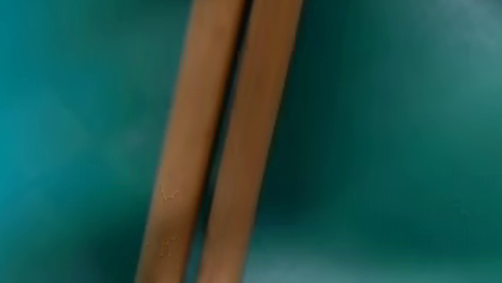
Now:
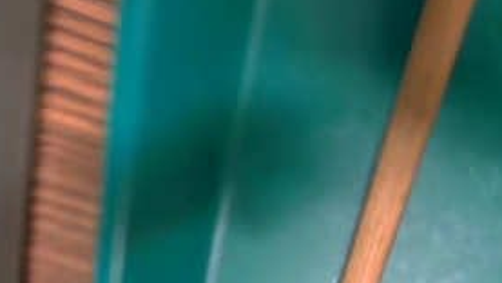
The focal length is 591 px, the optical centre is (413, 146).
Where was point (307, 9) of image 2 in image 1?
out of view
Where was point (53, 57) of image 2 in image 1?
out of view
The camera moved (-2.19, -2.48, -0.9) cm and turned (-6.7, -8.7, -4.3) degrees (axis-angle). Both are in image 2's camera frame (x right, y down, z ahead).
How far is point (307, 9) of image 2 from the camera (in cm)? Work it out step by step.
Same point in image 1: out of view, so can't triangulate
Estimated depth: about 9.9 cm
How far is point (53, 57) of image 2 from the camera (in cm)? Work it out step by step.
Same point in image 1: out of view, so can't triangulate
Estimated depth: about 10.7 cm
